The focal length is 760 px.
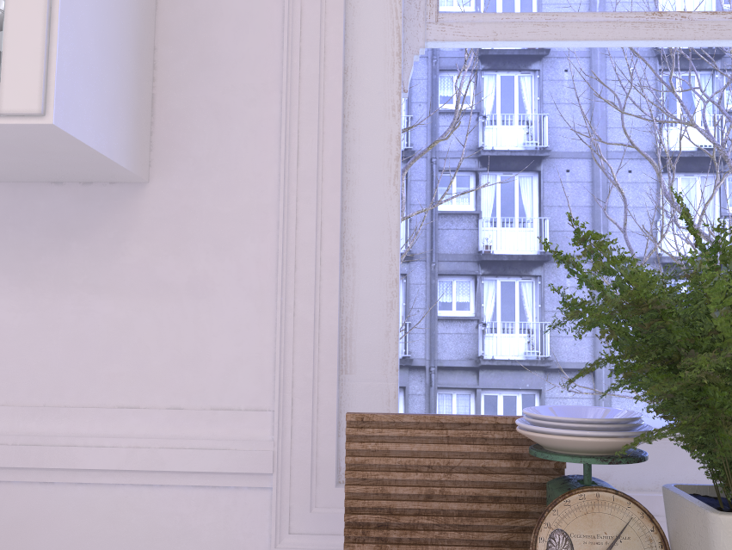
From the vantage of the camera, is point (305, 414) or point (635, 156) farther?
point (635, 156)

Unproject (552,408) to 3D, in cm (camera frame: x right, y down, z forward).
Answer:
(25, 18, 100)

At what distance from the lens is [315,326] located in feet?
4.46

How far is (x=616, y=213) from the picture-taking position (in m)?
4.68

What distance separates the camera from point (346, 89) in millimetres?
1433

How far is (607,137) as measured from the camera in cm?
472

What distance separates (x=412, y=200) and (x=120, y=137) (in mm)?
3564

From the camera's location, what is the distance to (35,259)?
140 cm

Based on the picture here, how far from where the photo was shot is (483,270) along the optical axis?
15.4 feet

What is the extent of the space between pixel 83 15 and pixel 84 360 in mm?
604

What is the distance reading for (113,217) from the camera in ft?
4.59

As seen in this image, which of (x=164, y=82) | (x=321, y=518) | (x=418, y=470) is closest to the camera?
(x=418, y=470)

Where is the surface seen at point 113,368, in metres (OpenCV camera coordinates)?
(-0.45, 0.17, 1.37)

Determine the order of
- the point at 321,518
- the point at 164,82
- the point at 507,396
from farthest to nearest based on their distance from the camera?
1. the point at 507,396
2. the point at 164,82
3. the point at 321,518

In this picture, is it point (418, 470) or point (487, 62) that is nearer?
point (418, 470)

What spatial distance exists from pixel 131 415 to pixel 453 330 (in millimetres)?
3445

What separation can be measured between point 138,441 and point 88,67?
0.64 m

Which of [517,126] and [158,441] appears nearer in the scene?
[158,441]

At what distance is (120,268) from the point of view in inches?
54.7

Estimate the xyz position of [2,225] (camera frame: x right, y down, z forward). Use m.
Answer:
(-0.67, -0.09, 1.41)

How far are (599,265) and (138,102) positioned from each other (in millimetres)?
908

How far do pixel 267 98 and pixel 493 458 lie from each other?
768 mm

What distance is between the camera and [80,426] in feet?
4.47
